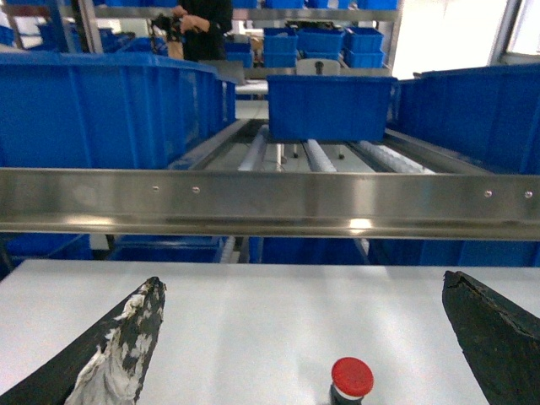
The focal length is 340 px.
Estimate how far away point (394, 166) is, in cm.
66.4
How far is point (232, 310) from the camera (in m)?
0.48
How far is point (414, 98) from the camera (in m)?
0.92
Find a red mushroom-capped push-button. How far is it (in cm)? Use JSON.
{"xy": [351, 376], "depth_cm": 30.9}
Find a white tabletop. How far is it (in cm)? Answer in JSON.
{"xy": [252, 321], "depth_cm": 46.0}
